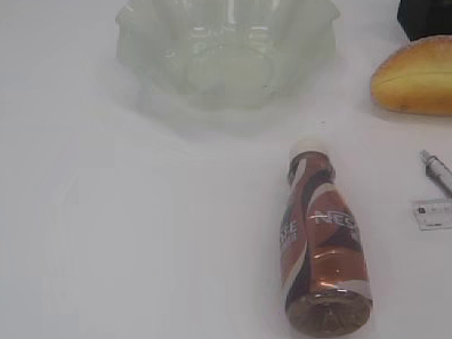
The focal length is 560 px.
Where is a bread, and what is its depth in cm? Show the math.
Location: (438, 75)
Edges: (440, 35), (440, 114)
Size in pixels = 114 − 35 = 79 px
Real size ≈ 6.7 cm
Distance from the camera = focal length × real size / size in pixels = 560 × 6.7 / 79 = 47.5 cm
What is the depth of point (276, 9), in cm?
60.2
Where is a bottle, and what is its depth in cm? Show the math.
Location: (322, 258)
Edges: (280, 242), (359, 232)
Size in pixels = √((359 − 280)² + (242 − 232)²) = 80 px
Real size ≈ 5.4 cm
Distance from the camera = focal length × real size / size in pixels = 560 × 5.4 / 80 = 37.8 cm
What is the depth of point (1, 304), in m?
0.416
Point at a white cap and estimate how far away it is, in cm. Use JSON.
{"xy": [309, 142], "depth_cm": 46.0}
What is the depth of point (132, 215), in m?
0.465
